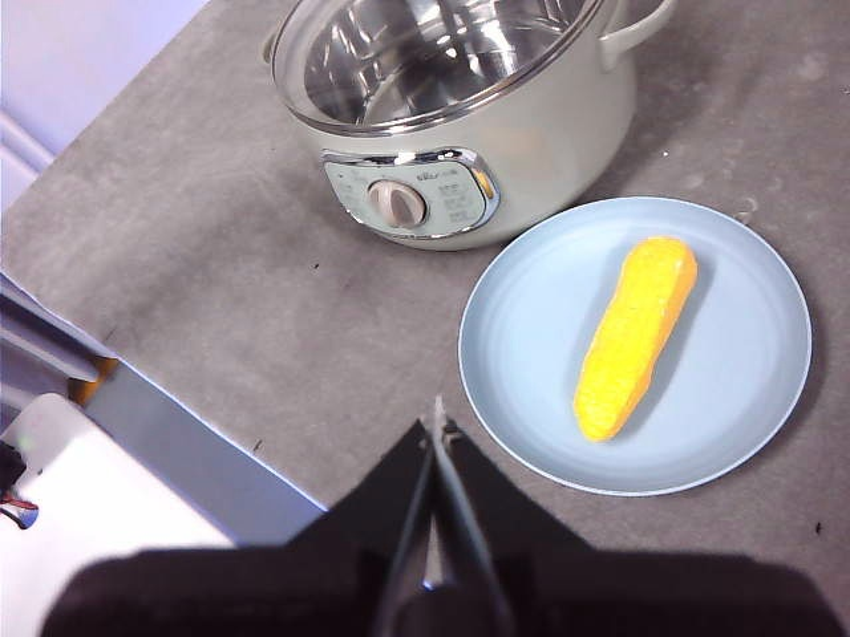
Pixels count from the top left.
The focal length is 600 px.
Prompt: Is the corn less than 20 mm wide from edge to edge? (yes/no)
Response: no

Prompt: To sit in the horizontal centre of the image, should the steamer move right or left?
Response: left

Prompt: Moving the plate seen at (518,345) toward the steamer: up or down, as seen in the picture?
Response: up

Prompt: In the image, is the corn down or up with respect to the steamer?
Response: down

